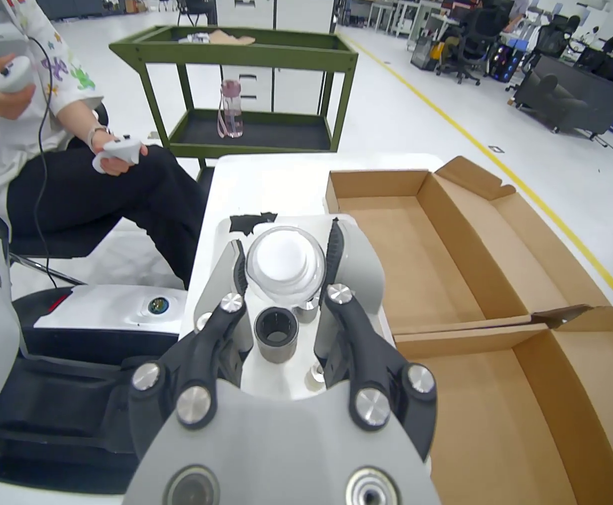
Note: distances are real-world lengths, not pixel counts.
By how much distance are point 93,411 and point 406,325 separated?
68.6cm

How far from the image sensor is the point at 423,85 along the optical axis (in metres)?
2.845

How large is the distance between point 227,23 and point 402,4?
4876 millimetres

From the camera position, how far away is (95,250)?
1027 mm

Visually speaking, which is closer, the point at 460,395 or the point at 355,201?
the point at 460,395

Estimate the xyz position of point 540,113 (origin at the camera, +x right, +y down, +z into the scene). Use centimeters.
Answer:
(275.0, -161.2, 257.7)

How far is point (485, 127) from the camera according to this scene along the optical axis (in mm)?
2232

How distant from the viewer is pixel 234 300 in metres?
0.089

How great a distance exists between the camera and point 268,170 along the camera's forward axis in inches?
22.13

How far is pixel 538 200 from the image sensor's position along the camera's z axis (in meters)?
1.593

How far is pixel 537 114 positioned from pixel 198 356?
13.674 feet

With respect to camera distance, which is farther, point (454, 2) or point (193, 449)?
point (454, 2)

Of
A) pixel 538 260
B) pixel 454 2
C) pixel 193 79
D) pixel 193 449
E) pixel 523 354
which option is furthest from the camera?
pixel 454 2

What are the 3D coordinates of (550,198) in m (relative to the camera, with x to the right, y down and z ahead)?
(1.736, -0.382, 1.626)

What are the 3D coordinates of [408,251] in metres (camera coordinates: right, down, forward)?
(0.182, -0.002, 0.434)

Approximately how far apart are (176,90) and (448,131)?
2.637 m

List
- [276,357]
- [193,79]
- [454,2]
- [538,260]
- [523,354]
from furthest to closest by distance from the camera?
1. [454,2]
2. [193,79]
3. [538,260]
4. [523,354]
5. [276,357]

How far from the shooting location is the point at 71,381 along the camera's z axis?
1.666 ft

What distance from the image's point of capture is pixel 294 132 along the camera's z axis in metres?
1.050

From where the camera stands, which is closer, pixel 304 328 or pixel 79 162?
pixel 304 328

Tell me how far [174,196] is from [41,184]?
28.2 cm

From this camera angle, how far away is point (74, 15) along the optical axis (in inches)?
140.08

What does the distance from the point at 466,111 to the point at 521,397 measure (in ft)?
10.183
